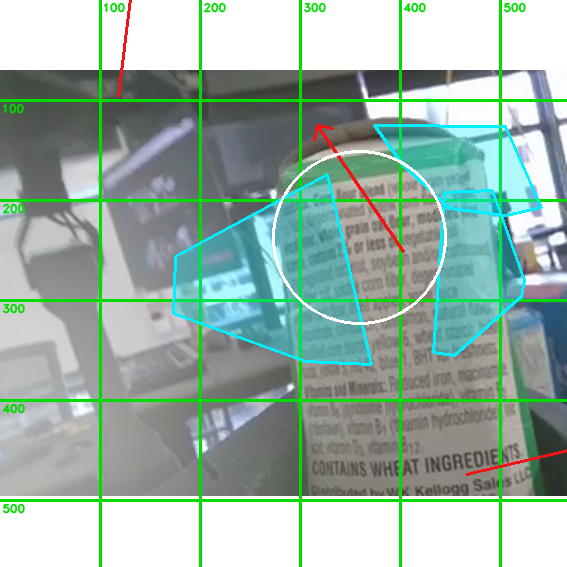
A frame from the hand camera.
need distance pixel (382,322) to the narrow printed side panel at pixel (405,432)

0.016 m.

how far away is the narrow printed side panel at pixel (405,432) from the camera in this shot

0.078 m.

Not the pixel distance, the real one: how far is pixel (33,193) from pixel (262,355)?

0.711 m.

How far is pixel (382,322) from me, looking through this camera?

0.082 m.

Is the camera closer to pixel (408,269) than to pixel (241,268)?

Yes.

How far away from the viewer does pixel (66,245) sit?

0.708 m.

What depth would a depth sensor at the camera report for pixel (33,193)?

0.651 m.

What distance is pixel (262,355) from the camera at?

1.276 m.

